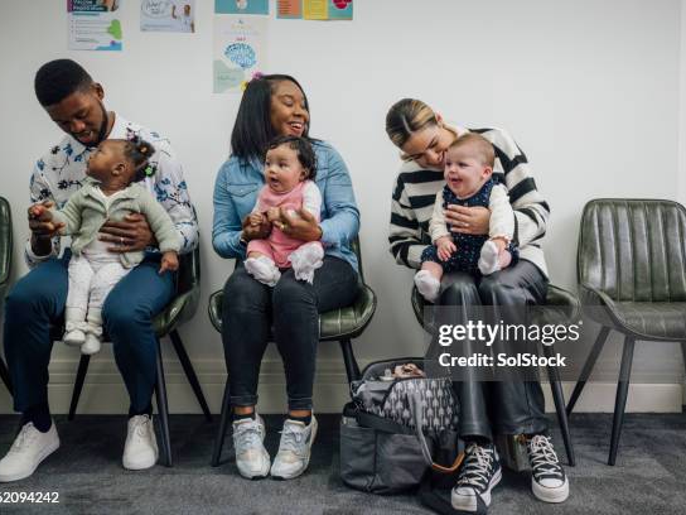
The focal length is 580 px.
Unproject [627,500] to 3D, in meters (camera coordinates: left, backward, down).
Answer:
(-0.76, -1.54, 0.65)

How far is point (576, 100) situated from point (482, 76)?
0.41 m

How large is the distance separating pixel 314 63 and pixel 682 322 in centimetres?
167

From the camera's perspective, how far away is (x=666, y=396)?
2.39 meters

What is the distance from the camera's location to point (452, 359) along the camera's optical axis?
159 centimetres

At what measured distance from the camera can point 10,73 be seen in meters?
2.45

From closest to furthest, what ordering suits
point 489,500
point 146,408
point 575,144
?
point 489,500
point 146,408
point 575,144

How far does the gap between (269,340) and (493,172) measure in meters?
0.91

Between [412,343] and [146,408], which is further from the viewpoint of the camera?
[412,343]

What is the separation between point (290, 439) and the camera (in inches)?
66.6

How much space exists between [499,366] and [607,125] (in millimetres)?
1384

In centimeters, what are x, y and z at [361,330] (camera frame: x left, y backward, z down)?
(-6, -185, 23)

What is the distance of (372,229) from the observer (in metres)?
2.47

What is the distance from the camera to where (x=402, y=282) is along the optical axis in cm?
247

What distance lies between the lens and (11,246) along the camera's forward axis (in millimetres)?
2365

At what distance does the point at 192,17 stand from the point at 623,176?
1.91 metres

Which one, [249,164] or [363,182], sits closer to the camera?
[249,164]

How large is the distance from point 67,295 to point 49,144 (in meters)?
0.95

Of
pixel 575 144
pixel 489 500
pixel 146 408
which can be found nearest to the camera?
pixel 489 500

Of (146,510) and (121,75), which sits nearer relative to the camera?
(146,510)

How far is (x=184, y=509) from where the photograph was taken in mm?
1511

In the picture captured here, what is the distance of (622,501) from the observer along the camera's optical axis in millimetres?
1532

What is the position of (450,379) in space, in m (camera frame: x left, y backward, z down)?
(-0.30, -1.60, 0.33)
